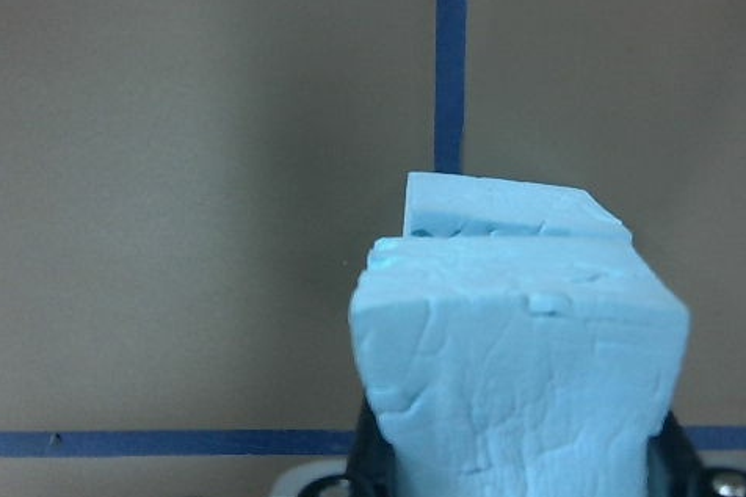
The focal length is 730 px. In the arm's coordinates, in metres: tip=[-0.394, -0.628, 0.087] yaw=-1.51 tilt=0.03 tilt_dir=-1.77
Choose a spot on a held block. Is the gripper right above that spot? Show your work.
Held block: pixel (519, 383)
Where the gripper would land: (508, 420)
Gap right in the image ~ 0.001 m
Gap up in the image ~ 0.015 m
Image right, in the arm's axes = (cos(yaw), sin(yaw)) = (cos(-1.51), sin(-1.51)) = (0.061, -0.998)
Image up, in the arm's axes = (-sin(yaw), cos(yaw)) = (0.998, 0.061)
Move = gap right * image right + gap up * image up = 0.001 * (0.061, -0.998) + 0.015 * (0.998, 0.061) = (0.015, 0.000) m
Target = tip + move = (-0.394, -0.628) + (0.015, 0.000) = (-0.379, -0.628) m
Distance to move = sqrt(0.015**2 + 0.000**2) = 0.015 m
Lined up (within 0.02 m)? 0.015 < 0.02, so yes
